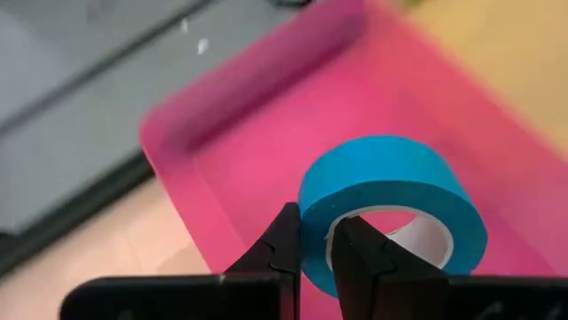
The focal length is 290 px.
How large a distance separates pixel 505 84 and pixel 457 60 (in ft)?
0.137

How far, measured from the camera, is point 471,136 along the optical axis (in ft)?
0.640

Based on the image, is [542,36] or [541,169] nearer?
[541,169]

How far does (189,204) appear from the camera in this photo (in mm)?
208

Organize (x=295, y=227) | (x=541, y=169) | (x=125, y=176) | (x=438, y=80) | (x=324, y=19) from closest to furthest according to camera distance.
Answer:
1. (x=295, y=227)
2. (x=541, y=169)
3. (x=438, y=80)
4. (x=324, y=19)
5. (x=125, y=176)

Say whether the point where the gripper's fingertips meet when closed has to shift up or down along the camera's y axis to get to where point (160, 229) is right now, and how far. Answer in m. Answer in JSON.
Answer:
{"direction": "down", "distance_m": 0.035}

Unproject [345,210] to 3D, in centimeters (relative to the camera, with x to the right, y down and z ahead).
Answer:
(1.9, 1.5, 9.0)

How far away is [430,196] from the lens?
0.086 m

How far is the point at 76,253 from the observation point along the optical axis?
234 mm

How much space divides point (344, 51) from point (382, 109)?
6.1 cm

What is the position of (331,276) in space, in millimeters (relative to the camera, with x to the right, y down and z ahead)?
(16, 41, 104)

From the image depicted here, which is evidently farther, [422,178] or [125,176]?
[125,176]

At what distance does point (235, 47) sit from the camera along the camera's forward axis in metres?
0.283

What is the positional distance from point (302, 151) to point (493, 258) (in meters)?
0.155

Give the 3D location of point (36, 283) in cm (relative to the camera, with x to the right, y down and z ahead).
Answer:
(-20.2, 9.7, 23.0)

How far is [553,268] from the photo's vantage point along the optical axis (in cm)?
18.9

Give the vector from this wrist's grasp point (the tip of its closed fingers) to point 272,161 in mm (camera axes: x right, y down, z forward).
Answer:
(-21, -20, 128)

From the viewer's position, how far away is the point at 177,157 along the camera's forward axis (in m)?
0.222

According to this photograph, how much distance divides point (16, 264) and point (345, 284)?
10.94 inches

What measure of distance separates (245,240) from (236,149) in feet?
0.247

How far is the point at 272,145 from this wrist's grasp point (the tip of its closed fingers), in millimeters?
138

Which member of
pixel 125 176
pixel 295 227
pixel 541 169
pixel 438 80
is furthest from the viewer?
pixel 125 176

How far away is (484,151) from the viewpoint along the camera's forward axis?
19.3 centimetres

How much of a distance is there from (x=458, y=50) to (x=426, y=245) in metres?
0.211

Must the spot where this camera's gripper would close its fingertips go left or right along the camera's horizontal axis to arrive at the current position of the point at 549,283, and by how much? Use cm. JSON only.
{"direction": "right", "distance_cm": 2.3}

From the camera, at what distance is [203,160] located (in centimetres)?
24.3

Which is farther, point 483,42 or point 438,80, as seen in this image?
point 483,42
